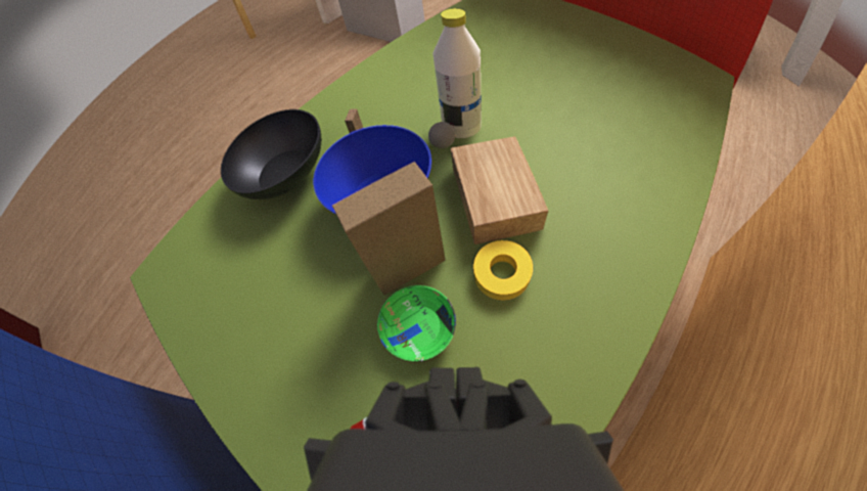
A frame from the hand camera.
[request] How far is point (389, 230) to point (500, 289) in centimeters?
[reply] 14.7
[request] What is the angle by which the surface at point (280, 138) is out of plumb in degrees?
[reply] 45
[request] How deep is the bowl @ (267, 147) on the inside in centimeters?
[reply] 5.7
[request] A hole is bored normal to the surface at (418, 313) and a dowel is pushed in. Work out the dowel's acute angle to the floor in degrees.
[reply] 90
